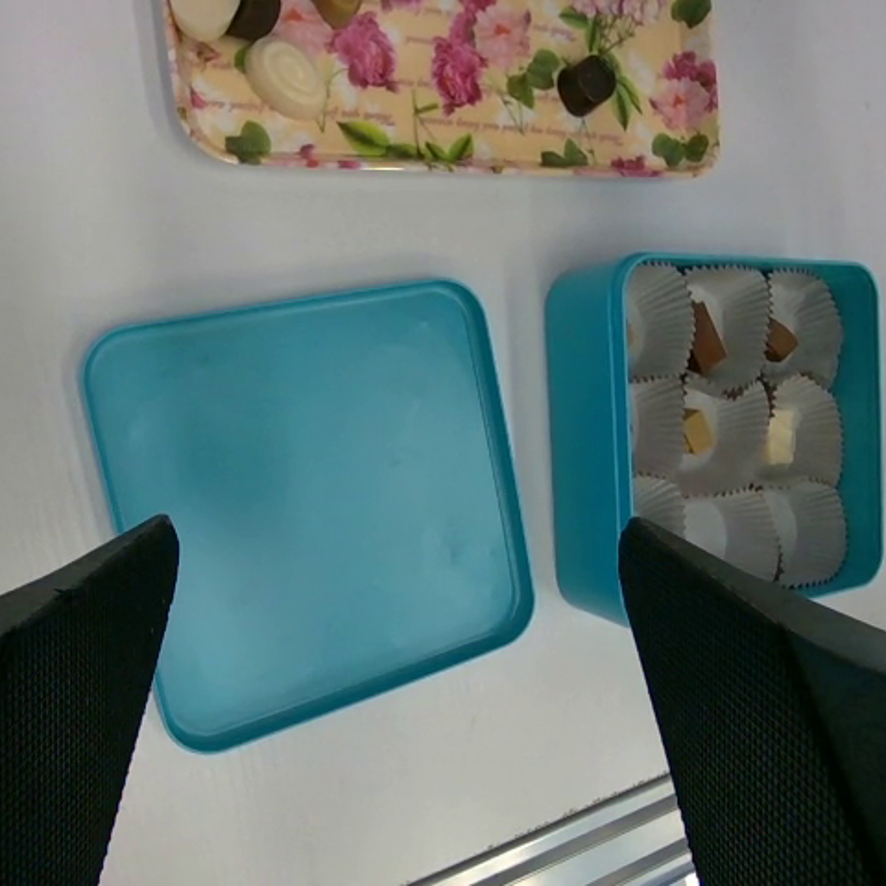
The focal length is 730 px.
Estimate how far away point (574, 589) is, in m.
0.377
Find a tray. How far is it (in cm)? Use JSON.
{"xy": [438, 83], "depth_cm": 34.8}
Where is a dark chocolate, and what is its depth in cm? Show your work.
Position in the image: (586, 83)
Endpoints: (562, 100), (610, 66)
Apparent size = √((610 − 562)² + (100 − 66)²) = 59 px
True size ≈ 3.0 cm
Distance from the camera = focal length × true size ÷ apparent size = 730 × 3.0 ÷ 59 = 37.1 cm
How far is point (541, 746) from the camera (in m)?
0.389
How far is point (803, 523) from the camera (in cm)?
42.1
